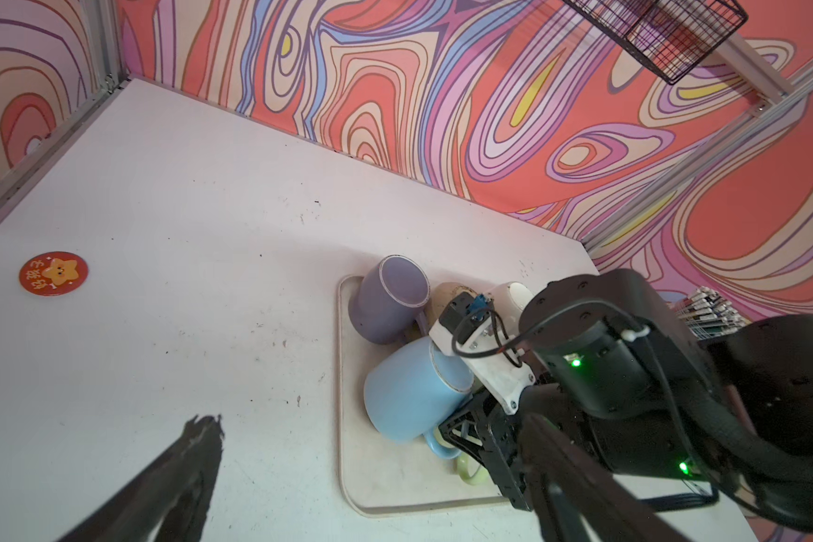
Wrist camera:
[request] If x runs from the photo's left edge rightward, is the blue mug's x minus the red badge's x positive?
[reply] Yes.
[request] If the red badge were pushed toward the left edge of the photo, would it get horizontally farther from the blue mug?
[reply] Yes.
